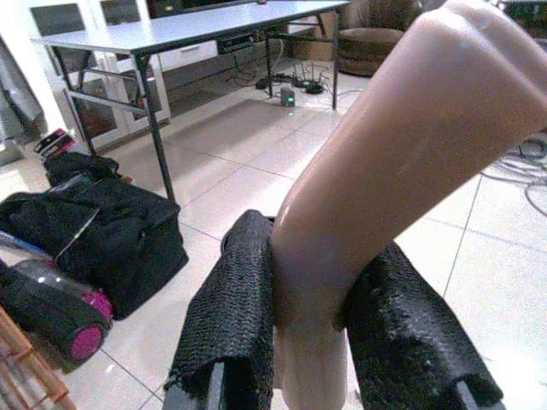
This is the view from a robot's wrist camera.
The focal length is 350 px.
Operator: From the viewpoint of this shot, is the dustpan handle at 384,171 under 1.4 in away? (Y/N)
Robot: N
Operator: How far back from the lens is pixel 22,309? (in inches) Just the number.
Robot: 31.3
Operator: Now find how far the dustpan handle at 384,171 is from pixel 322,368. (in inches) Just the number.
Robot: 2.4
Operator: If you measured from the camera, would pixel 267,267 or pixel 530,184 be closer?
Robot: pixel 267,267
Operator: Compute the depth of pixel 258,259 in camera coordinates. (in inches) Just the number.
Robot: 2.8
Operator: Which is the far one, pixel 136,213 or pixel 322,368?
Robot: pixel 136,213
